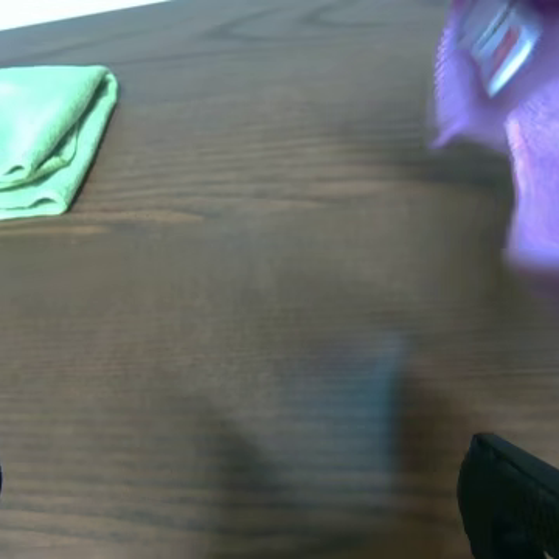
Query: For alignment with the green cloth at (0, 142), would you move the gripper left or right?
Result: Going by the photo, left.
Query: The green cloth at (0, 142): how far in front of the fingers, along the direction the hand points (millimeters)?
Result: Something like 292 mm.
